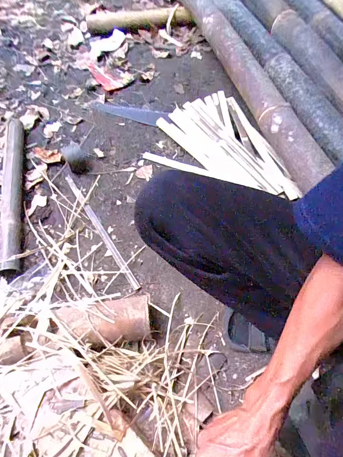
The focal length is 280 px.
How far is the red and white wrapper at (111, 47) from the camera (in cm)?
107.1
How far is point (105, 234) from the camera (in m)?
0.702
